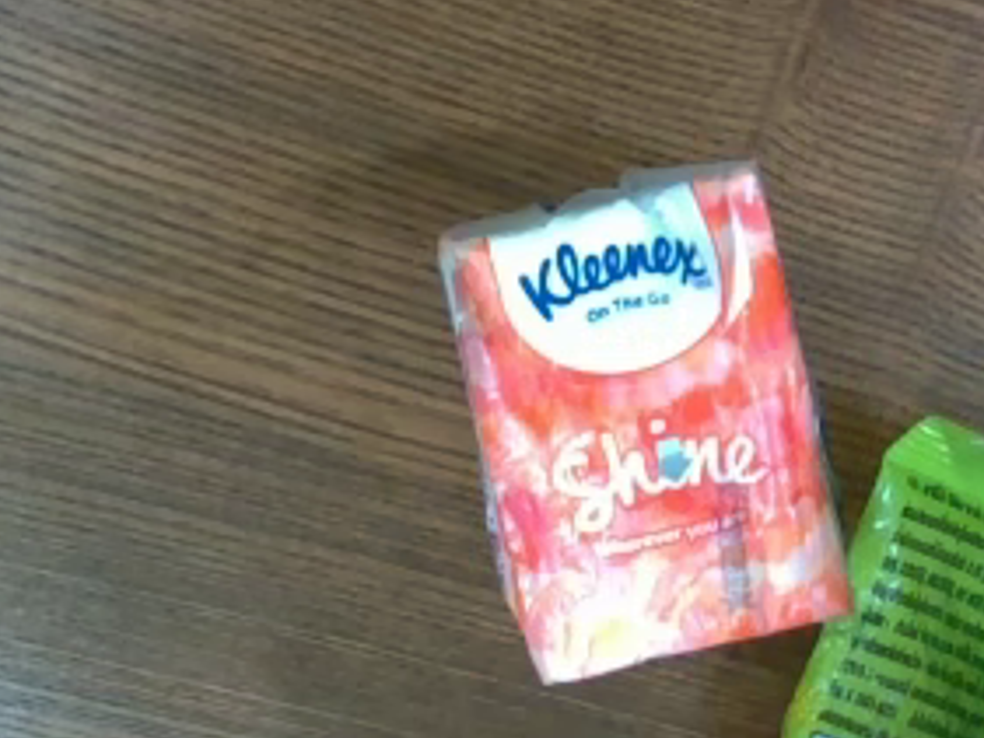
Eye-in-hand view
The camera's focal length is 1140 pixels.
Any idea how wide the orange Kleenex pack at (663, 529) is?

0.051m.

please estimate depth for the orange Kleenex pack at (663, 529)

0.180m.

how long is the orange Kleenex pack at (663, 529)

0.075m.

